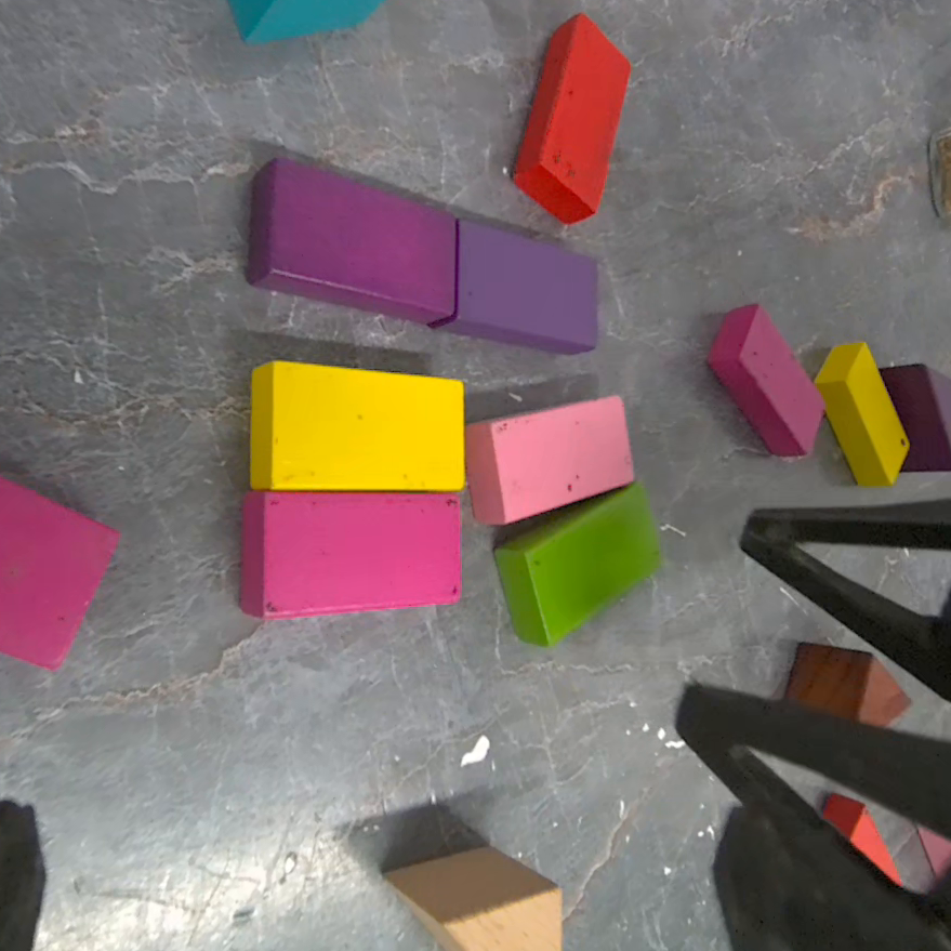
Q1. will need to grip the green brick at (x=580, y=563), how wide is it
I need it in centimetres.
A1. Roughly 3.3 centimetres.

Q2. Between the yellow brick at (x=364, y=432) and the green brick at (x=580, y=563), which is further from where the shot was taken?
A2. The green brick.

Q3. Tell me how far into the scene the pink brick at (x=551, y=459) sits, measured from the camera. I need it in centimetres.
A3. Roughly 22.7 centimetres.

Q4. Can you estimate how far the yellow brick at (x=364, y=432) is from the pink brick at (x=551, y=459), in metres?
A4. Roughly 0.068 metres.

